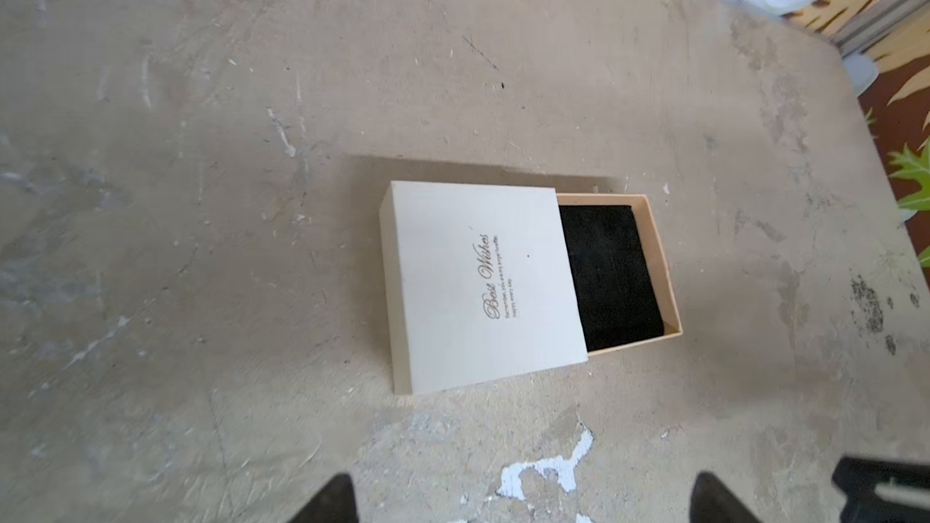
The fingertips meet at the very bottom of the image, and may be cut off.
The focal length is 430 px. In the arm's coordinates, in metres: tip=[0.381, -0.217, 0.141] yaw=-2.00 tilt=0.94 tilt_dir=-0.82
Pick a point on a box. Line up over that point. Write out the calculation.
Box: at (485, 249)
Where the gripper would land: (404, 468)
Gap right in the image ~ 0.021 m
Gap up in the image ~ 0.093 m
Image right, in the arm's axes = (cos(yaw), sin(yaw)) = (cos(-2.00), sin(-2.00)) = (-0.416, -0.909)
Image up, in the arm's axes = (-sin(yaw), cos(yaw)) = (0.909, -0.416)
Move = gap right * image right + gap up * image up = 0.021 * (-0.416, -0.909) + 0.093 * (0.909, -0.416) = (0.076, -0.058) m
Goal = tip + move = (0.381, -0.217) + (0.076, -0.058) = (0.457, -0.275) m
Length of the move = sqrt(0.076**2 + (-0.058)**2) = 0.096 m
Lined up already (within 0.02 m)? 0.096 >= 0.02, so no
